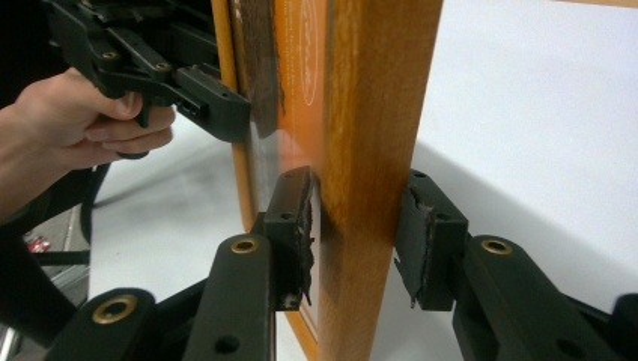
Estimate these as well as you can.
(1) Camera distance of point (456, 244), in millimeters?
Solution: Maybe 73 millimeters.
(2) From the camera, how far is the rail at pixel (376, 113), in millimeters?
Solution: The rail at pixel (376, 113) sits about 69 millimeters away.
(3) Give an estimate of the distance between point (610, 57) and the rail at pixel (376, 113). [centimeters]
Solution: Straight line: 28.7 centimeters.
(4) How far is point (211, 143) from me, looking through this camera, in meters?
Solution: Close to 0.342 meters.
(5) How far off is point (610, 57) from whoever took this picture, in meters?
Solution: I'd say 0.248 meters.
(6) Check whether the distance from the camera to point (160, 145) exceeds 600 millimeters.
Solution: no
